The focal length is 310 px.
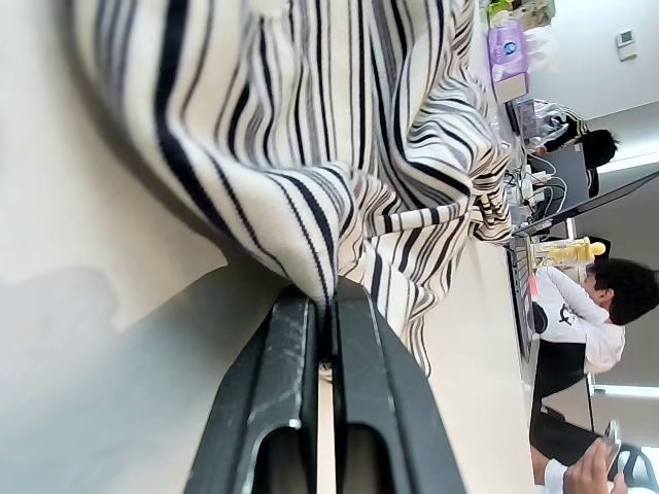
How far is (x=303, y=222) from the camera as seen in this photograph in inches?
2.97

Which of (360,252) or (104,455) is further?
(360,252)

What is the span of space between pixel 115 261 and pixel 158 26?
0.057 meters

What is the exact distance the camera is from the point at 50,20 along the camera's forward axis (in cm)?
7.0

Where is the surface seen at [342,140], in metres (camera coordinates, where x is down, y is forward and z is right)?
(-0.051, 0.128, 0.007)

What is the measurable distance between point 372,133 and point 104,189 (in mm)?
108

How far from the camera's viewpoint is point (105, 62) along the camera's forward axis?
7.1 cm

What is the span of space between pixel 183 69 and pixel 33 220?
0.049 meters

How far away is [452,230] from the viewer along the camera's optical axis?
0.559ft

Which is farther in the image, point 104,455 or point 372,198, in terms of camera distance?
point 372,198

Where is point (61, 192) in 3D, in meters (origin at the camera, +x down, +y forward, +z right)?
(-0.016, 0.071, -0.061)

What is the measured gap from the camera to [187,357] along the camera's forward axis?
0.279ft

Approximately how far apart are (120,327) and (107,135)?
0.048 meters

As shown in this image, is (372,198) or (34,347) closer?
(34,347)

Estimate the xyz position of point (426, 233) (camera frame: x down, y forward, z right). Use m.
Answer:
(-0.016, 0.159, 0.051)

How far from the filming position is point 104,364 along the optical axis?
0.242 ft

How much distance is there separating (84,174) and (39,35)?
0.110 feet

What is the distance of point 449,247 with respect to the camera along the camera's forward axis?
0.177 metres

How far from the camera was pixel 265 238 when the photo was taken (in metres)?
0.075

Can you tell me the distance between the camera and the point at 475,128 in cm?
18.5
